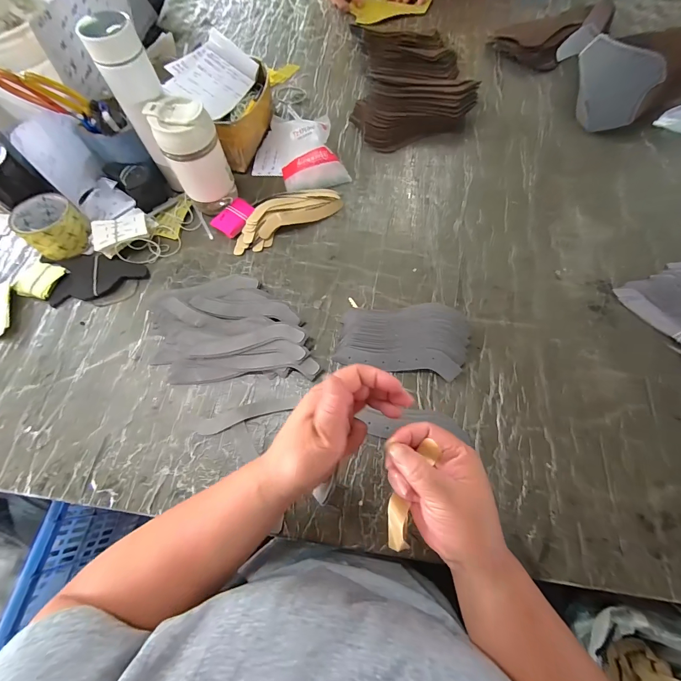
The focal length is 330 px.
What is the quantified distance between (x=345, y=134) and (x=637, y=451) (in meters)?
0.68

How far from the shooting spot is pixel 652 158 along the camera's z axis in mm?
584

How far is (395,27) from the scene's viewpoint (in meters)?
0.77

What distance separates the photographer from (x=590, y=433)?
39.7cm

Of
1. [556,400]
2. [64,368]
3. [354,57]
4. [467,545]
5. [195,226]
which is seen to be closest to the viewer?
[467,545]

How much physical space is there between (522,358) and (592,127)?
1.648ft

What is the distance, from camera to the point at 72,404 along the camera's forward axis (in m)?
0.44

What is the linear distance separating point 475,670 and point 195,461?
1.110ft

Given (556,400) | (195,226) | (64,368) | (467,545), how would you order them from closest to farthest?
(467,545) → (556,400) → (64,368) → (195,226)

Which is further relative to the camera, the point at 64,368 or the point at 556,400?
the point at 64,368

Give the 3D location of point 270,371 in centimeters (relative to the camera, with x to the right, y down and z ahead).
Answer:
(-9.5, 4.2, 44.7)

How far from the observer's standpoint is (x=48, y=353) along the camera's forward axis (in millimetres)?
474

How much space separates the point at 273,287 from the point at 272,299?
31 mm

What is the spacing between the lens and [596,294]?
0.48 metres

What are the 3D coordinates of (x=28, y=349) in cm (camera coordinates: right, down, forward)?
(-45.2, 1.3, 47.4)

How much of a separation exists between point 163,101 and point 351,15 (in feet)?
2.06

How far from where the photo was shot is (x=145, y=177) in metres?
0.52

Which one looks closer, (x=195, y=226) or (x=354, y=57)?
(x=195, y=226)

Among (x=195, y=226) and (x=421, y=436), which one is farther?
(x=195, y=226)

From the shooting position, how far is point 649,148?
590mm

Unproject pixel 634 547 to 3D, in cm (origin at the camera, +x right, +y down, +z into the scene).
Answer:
(31.6, 22.2, 35.1)

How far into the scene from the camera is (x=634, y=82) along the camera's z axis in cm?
56.0

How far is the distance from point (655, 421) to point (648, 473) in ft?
0.22
